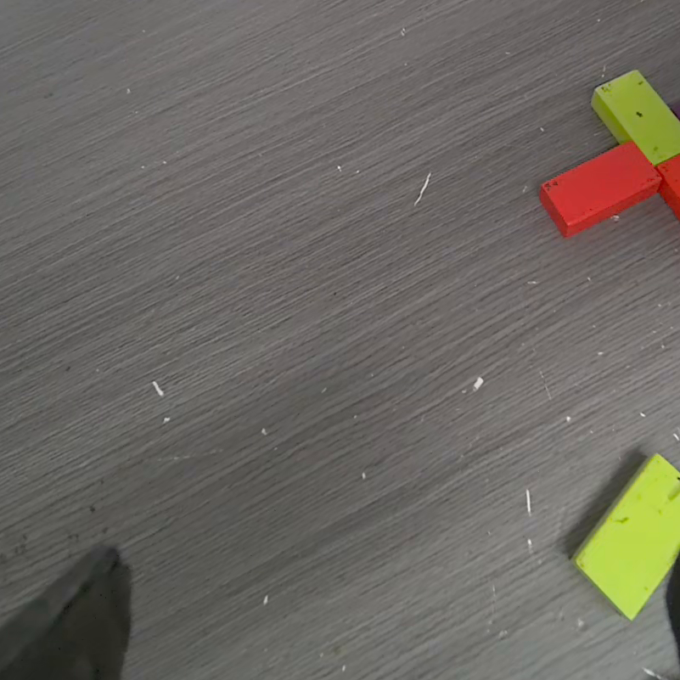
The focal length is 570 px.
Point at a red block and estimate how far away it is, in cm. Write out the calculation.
Position in the image: (609, 183)
Endpoints: (549, 214), (650, 163)
Size in the image = sqrt((650 - 549)^2 + (214 - 163)^2) = 113 px
True size ≈ 6.2 cm
Distance = focal length * true size / size in the image = 570 * 6.2 / 113 = 31.3 cm
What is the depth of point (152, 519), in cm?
28.9
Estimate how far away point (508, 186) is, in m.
0.341
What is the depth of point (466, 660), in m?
0.247
